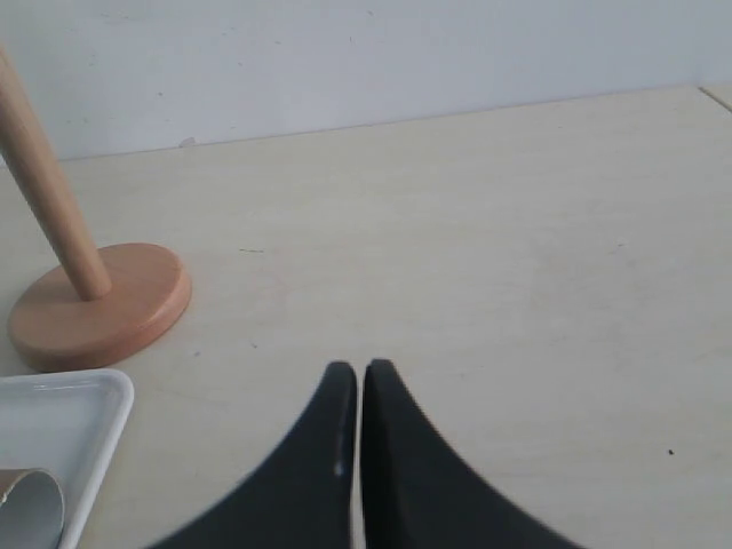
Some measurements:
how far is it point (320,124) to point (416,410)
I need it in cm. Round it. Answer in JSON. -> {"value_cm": 59}
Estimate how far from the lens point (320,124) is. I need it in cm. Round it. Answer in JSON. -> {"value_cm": 66}
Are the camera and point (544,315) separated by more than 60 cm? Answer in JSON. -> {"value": false}
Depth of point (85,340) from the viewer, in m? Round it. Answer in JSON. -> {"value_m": 0.38}
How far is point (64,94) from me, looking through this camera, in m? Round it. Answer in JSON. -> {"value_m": 0.63}
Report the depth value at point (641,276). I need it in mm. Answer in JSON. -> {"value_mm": 390}
